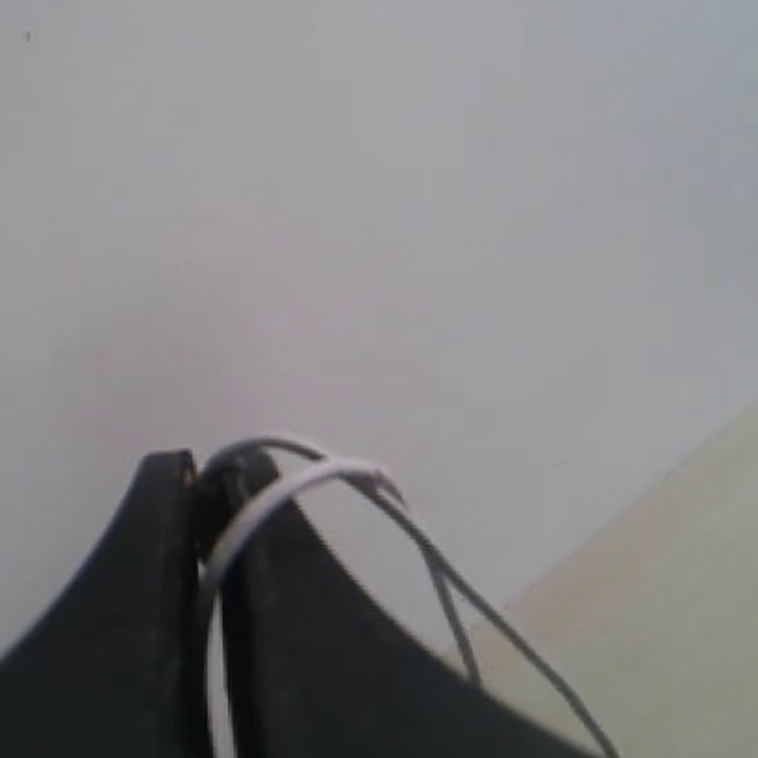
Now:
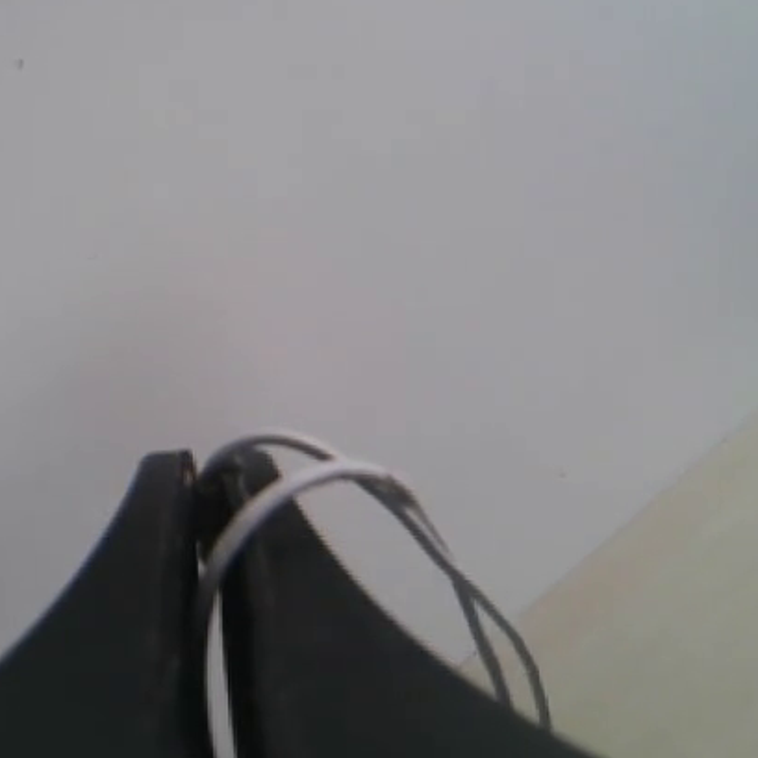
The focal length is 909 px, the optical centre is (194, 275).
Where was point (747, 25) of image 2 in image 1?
out of view
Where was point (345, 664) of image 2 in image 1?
on the gripper
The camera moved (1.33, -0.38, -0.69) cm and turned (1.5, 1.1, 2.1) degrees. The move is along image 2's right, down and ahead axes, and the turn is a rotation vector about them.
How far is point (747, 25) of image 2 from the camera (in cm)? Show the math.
Match in image 1: out of view, so can't triangulate
Depth ≈ 47.7 cm
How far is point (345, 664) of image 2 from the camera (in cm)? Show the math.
Match in image 1: it moves with the camera, so can't triangulate
Depth ≈ 7.0 cm
